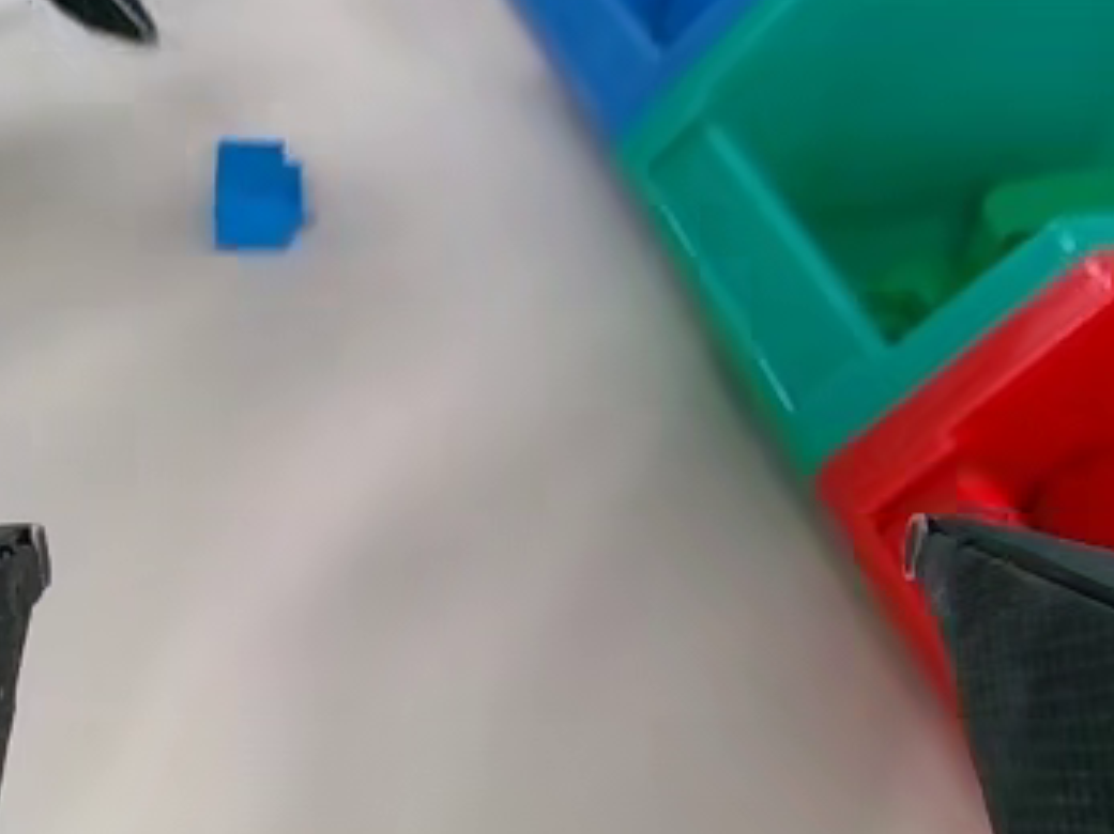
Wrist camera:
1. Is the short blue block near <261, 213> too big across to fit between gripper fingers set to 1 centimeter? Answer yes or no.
Yes
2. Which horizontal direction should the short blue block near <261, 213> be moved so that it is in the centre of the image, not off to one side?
Right
